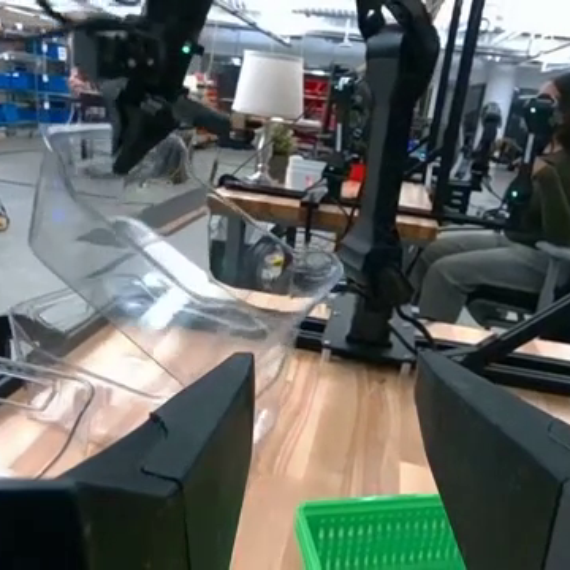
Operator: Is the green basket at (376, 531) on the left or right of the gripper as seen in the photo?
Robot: Right.
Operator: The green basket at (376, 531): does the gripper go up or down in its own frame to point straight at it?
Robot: Down.
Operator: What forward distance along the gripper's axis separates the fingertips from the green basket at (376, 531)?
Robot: 7.0 in.
